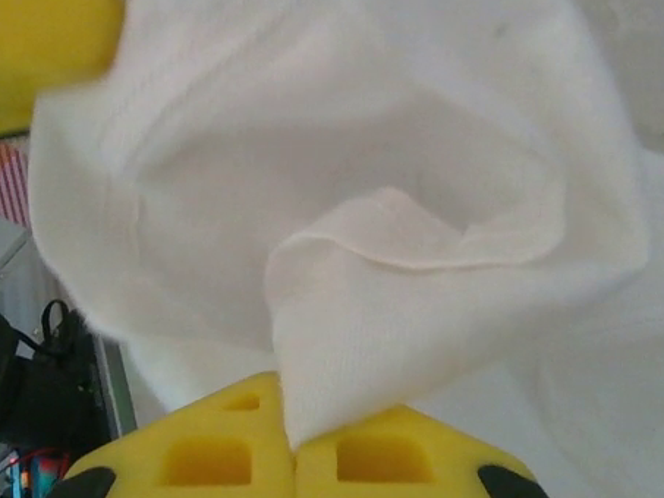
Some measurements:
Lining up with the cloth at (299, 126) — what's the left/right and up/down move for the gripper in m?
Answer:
Right by 0.001 m; up by 0.040 m
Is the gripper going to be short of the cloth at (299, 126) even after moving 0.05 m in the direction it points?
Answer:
No
